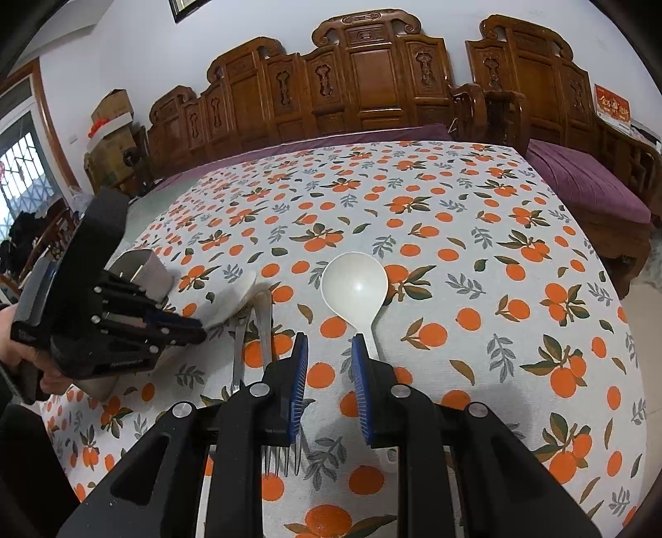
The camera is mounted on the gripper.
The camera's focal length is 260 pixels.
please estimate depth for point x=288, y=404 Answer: roughly 2.9 inches
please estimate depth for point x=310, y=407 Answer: roughly 6.3 inches
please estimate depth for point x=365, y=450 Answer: roughly 5.1 inches
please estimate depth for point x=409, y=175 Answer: roughly 14.5 inches
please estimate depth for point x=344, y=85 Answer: roughly 37.4 inches
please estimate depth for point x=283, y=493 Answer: roughly 4.6 inches
